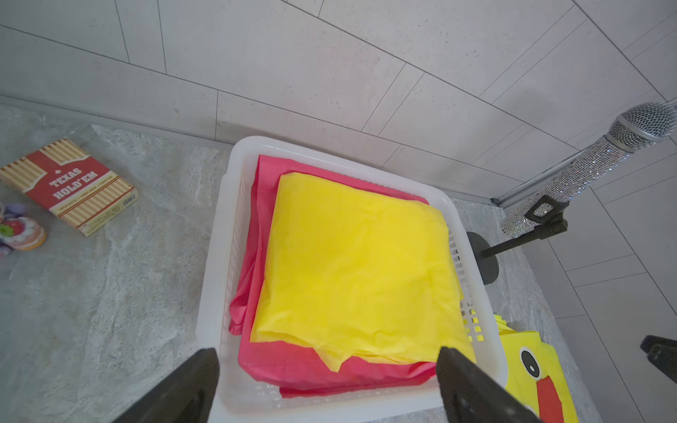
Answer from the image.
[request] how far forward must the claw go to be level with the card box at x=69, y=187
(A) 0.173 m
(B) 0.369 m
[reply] A
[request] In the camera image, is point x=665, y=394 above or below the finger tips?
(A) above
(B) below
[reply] B
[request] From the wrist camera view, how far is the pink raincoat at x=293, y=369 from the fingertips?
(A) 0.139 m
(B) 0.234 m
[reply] A
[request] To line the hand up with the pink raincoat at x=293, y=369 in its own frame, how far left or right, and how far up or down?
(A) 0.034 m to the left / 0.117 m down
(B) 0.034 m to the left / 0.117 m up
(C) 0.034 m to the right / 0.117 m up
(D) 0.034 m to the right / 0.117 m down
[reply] A
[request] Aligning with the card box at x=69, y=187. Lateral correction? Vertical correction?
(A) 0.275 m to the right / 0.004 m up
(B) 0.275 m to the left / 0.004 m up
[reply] B
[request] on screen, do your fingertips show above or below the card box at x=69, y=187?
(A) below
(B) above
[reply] A
